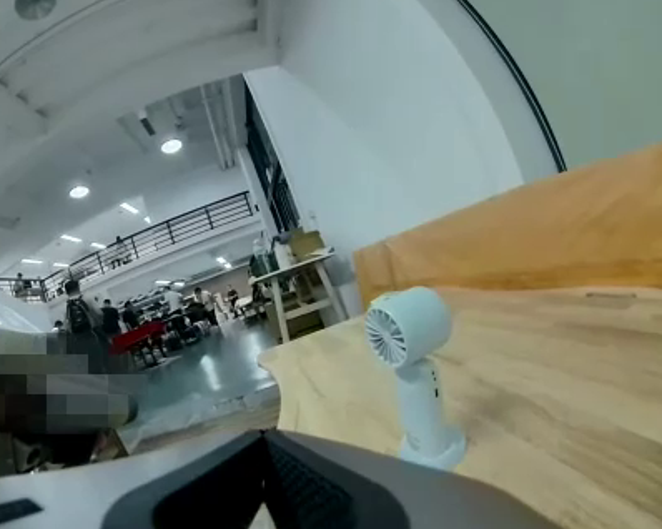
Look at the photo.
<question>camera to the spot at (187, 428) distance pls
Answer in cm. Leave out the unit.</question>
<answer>127.9</answer>
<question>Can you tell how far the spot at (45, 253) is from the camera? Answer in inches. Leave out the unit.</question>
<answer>143.9</answer>
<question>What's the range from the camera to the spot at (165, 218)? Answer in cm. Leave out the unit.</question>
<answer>499.9</answer>
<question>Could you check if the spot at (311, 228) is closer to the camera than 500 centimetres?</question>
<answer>yes</answer>
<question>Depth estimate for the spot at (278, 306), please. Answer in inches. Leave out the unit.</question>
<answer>68.0</answer>
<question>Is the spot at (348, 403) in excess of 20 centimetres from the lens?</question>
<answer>yes</answer>
